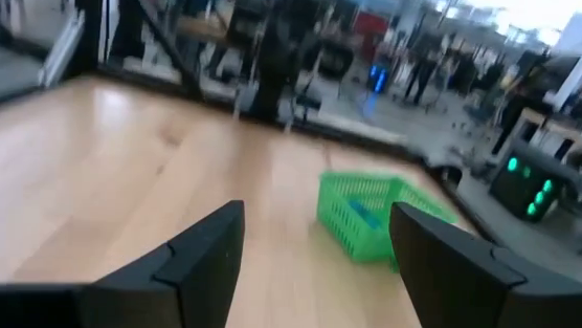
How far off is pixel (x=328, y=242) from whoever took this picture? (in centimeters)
Looks like 39.3 centimeters.
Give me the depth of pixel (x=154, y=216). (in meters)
Looks like 0.344 meters.
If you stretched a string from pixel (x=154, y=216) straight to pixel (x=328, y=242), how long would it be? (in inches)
Around 7.6 inches.
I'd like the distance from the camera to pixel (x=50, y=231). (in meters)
That's 0.285 meters.
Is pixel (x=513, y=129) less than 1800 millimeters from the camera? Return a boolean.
false
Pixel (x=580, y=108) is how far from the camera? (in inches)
Looks like 123.1 inches.
